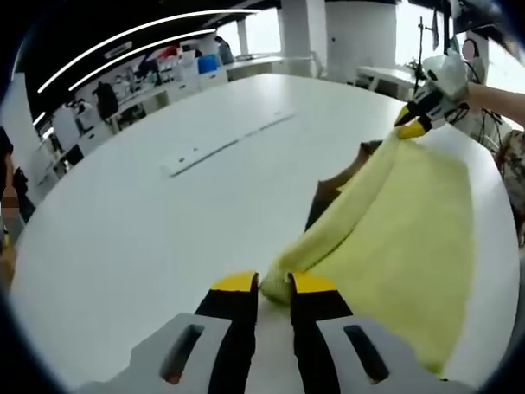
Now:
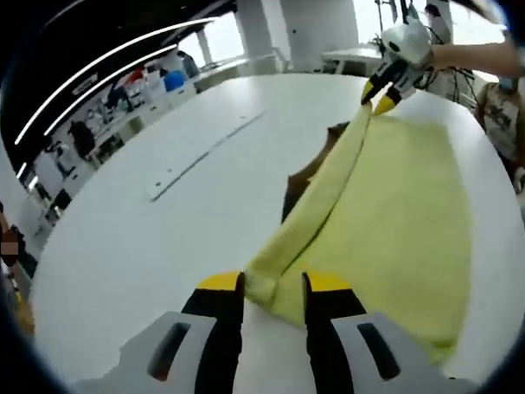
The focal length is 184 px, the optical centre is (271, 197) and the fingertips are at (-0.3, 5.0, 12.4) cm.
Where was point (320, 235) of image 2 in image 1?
[341, 246]
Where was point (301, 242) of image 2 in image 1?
[325, 248]
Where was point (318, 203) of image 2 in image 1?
[346, 214]
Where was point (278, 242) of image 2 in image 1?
[305, 245]
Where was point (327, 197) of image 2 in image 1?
[354, 210]
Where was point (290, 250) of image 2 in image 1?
[313, 255]
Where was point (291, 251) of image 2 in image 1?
[314, 256]
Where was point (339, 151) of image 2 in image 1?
[371, 168]
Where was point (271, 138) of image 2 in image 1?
[300, 141]
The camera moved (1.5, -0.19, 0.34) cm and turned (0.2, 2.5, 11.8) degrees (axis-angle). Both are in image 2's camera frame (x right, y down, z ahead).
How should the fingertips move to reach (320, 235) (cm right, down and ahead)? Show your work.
Match in image 1: (341, 246)
Lens distortion: too large to triangulate
Depth ≈ 15.1 cm
Right of the camera ≈ 4.2 cm
Down from the camera ≈ 3.3 cm
From the fingertips = (right, down, depth) - fingertips = (4.2, 3.3, 15.1) - (-0.3, 5.0, 12.4) = (4.5, -1.7, 2.7) cm
Between the fingers? no
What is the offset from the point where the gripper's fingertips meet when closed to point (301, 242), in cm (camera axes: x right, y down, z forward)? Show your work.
Match in image 1: (325, 248)
Lens distortion: too large to triangulate
Depth ≈ 14.1 cm
Right of the camera = (x - centre x) × depth / focal length = (301 - 271) × 14.1 / 184 = 2.3 cm
Down from the camera = (y - centre y) × depth / focal length = (242 - 197) × 14.1 / 184 = 3.4 cm
From the fingertips = (right, down, depth) - fingertips = (2.3, 3.4, 14.1) - (-0.3, 5.0, 12.4) = (2.6, -1.6, 1.7) cm
Between the fingers? no
